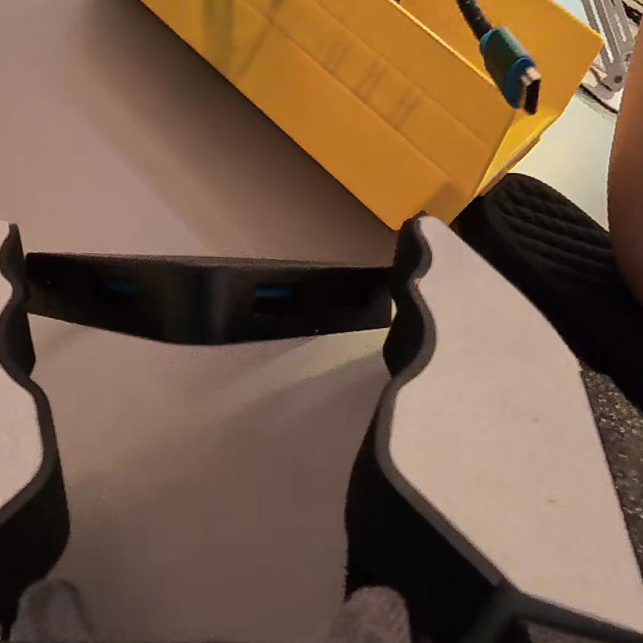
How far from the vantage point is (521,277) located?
393 millimetres

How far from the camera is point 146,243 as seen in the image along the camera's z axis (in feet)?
0.877

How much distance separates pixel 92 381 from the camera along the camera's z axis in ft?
0.714

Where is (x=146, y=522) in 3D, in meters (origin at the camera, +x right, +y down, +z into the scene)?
(-0.059, 0.064, 0.203)

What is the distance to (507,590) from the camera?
0.068m

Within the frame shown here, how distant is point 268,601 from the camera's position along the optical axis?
0.212 m

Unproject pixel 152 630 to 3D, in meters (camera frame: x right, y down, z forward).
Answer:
(-0.052, 0.089, 0.188)

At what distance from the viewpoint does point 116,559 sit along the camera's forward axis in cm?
19.1

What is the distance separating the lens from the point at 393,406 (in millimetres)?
85

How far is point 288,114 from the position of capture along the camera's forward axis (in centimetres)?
36.2

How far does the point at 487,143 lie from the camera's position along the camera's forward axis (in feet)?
1.018

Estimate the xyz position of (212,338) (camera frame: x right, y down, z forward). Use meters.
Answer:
(-0.020, 0.002, 0.108)
